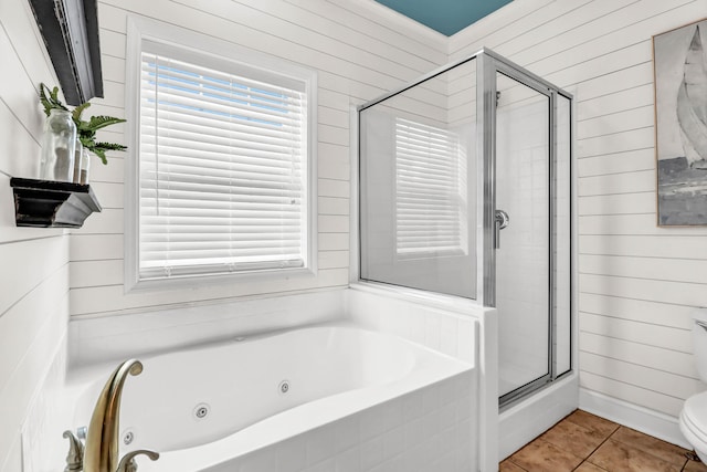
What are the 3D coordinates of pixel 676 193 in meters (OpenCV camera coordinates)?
(1.64, -0.21, 1.93)

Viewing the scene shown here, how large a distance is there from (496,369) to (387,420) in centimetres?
66

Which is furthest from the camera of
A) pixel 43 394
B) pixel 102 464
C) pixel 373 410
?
pixel 373 410

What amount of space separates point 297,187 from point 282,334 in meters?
0.89

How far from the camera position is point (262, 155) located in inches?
88.0

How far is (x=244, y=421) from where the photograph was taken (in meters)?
1.92

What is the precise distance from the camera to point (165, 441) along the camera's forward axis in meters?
1.70

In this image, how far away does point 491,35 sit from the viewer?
2850 millimetres

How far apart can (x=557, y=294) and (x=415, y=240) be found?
2.93 ft

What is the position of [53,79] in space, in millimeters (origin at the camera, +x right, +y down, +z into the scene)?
(-839, -439, 1060)

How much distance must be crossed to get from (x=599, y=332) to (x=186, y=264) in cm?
241

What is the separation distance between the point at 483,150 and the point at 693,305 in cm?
134

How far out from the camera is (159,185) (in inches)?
75.4

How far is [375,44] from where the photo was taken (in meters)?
2.69

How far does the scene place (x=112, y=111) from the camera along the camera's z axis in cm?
176

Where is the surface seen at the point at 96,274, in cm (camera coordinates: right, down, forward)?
(-118, 18, 174)

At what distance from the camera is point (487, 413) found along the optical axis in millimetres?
1681

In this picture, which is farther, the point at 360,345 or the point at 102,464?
the point at 360,345

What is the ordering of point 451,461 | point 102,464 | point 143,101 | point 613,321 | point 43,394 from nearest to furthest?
point 102,464 → point 43,394 → point 451,461 → point 143,101 → point 613,321

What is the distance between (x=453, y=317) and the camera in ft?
5.83

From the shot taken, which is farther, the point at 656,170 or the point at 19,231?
the point at 656,170

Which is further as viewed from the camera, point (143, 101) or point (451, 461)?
point (143, 101)

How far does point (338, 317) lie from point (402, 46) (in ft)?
6.71
